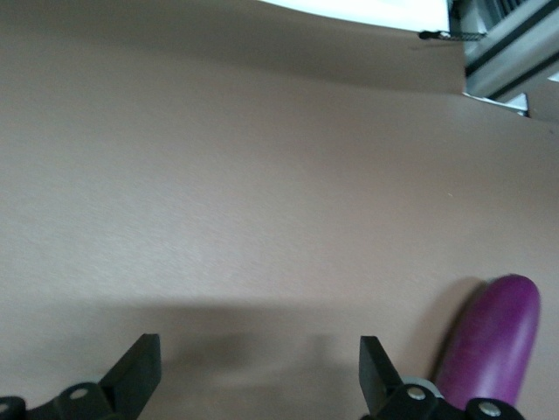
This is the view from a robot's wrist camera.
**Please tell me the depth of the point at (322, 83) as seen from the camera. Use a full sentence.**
By my estimate, the point at (322, 83) is 23.4 centimeters from the camera.

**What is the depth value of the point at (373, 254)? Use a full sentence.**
Looking through the camera, the point at (373, 254) is about 21.8 centimeters away.

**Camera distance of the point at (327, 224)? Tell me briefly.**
The point at (327, 224) is at a depth of 21.3 centimeters.

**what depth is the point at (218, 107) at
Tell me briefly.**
The camera depth at the point at (218, 107) is 21.0 centimeters.

